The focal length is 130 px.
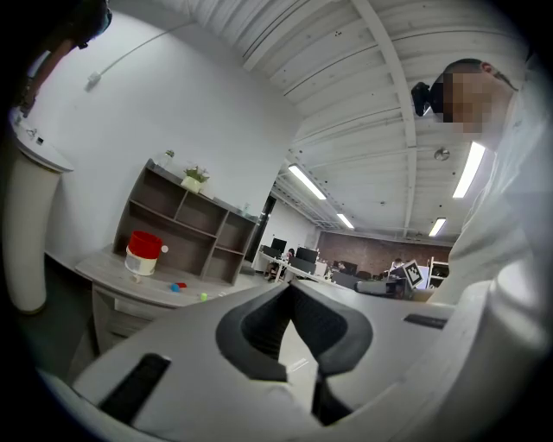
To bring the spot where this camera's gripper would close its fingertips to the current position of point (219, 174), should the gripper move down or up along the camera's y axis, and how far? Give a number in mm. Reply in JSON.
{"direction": "up", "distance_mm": 393}

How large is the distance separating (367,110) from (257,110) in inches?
49.70

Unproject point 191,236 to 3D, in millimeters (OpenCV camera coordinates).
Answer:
(-654, 129, 832)

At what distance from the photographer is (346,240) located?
482.1cm

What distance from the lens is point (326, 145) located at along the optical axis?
6.170ft

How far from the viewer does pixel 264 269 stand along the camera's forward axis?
12.939 ft

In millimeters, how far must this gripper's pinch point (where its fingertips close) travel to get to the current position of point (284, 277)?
3821

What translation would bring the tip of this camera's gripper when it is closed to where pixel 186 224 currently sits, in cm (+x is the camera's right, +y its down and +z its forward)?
(-65.0, -0.9, 65.5)

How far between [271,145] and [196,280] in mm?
1365

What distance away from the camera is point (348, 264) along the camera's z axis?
416.1 cm

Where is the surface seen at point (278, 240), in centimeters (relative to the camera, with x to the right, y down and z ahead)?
(-8.4, 66.7, 388.6)

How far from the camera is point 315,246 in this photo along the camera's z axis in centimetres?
534.9

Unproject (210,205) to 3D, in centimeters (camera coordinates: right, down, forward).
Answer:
(-53.9, -10.2, 91.4)

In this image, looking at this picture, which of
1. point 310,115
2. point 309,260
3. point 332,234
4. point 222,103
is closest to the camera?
point 222,103

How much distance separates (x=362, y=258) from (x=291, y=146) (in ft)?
14.605

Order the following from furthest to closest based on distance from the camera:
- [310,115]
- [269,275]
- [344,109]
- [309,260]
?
[269,275]
[309,260]
[310,115]
[344,109]

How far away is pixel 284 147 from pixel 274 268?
3516 mm

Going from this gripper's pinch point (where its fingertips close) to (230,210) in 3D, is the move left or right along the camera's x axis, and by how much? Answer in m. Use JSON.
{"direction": "left", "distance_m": 0.376}

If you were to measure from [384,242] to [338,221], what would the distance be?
191.5 centimetres

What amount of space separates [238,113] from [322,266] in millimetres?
2953

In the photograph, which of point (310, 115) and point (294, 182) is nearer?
point (310, 115)

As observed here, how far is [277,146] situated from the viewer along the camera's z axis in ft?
4.197

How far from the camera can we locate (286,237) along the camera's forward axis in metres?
4.438

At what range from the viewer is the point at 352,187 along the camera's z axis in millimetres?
2640

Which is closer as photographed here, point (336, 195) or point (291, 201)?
point (336, 195)

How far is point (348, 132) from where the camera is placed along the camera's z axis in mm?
1499

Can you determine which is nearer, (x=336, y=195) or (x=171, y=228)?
(x=171, y=228)
